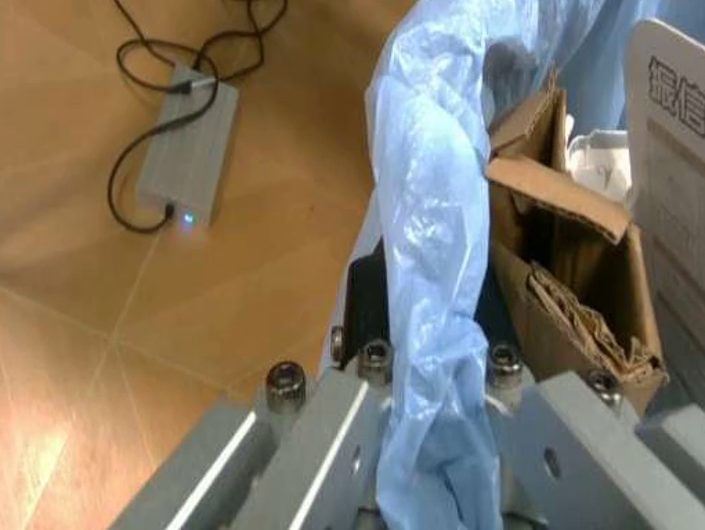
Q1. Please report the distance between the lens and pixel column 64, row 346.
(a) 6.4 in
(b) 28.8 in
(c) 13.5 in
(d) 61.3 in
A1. b

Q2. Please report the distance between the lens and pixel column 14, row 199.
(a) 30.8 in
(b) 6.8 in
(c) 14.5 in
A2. a

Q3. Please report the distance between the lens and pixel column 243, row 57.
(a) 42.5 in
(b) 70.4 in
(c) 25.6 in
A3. a

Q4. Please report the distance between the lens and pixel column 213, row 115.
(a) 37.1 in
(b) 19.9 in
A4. a

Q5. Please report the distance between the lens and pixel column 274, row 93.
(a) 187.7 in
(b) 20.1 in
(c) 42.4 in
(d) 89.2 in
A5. c

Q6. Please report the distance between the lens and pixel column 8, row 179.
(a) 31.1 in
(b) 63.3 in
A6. a

